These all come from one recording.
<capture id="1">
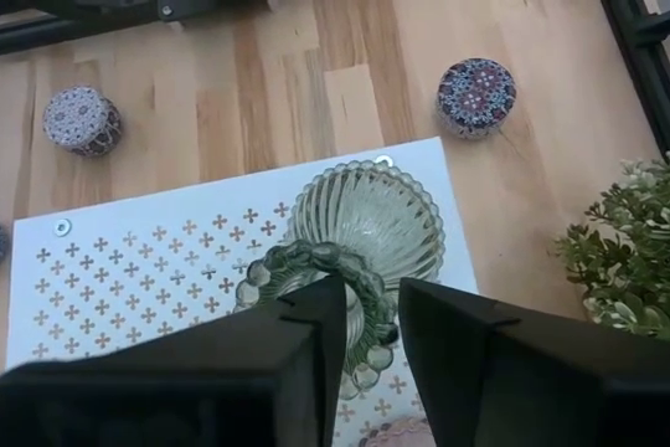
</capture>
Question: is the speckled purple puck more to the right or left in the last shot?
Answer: right

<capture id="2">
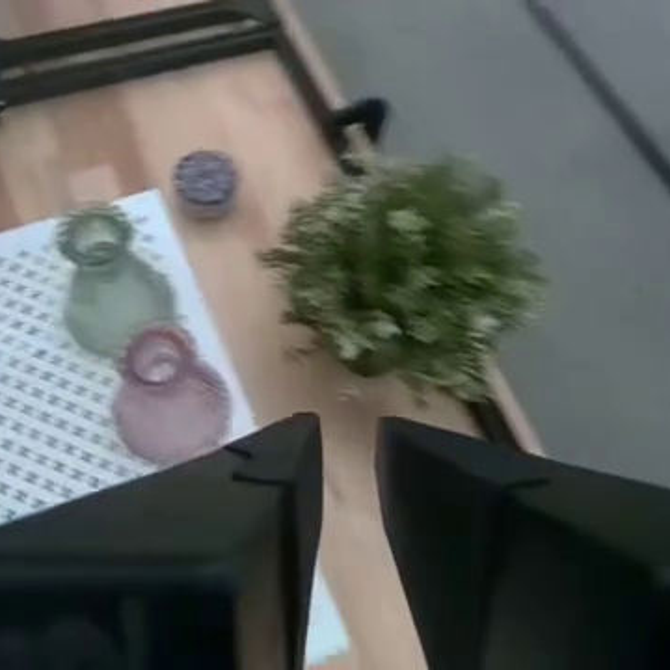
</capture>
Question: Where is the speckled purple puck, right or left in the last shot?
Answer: left

